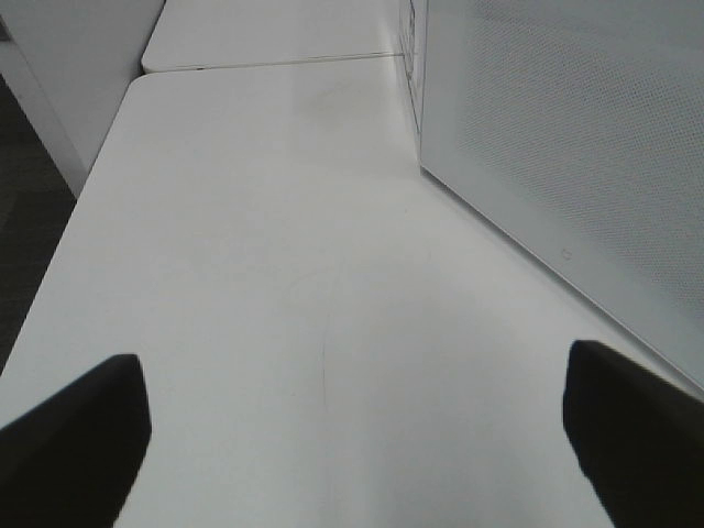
Gripper-to-microwave seen at (x=558, y=109) alignment offset, please.
(1) right 13.6 cm, down 2.7 cm
(2) left 13.6 cm, down 2.7 cm
(3) left 13.6 cm, up 2.7 cm
(4) right 13.6 cm, up 2.7 cm
4
how far forward must the claw go to be level with the microwave seen at (x=558, y=109)
(1) 25.2 cm
(2) 53.0 cm
1
